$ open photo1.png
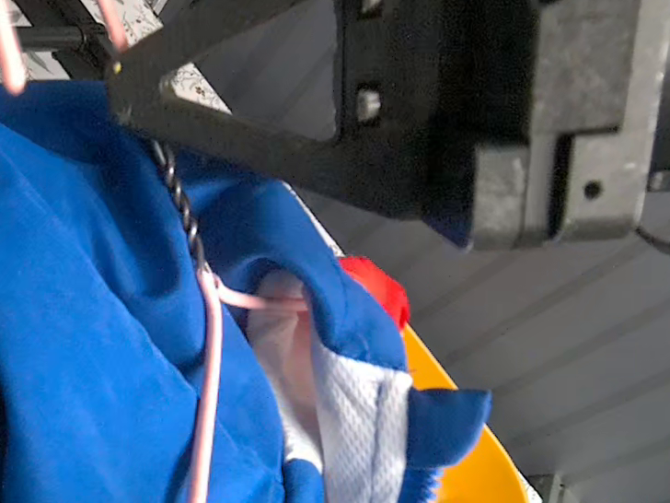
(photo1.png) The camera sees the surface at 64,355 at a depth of 4.5 inches.
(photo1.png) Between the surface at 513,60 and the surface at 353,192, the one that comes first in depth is the surface at 513,60.
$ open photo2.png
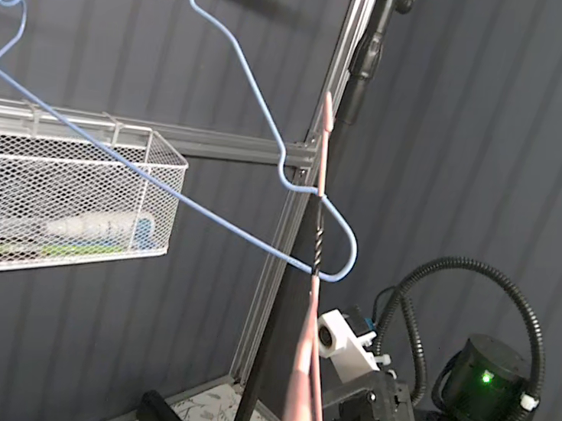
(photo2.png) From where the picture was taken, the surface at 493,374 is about 16.7 inches away.
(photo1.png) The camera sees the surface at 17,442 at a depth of 4.0 inches.
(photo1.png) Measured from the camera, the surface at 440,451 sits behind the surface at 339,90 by 1.9 inches.
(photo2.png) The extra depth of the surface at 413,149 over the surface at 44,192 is 13.9 inches.
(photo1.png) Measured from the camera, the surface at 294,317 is 7.9 inches away.
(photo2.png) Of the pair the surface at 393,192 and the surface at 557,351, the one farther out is the surface at 393,192.
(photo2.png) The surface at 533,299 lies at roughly 29.3 inches from the camera.
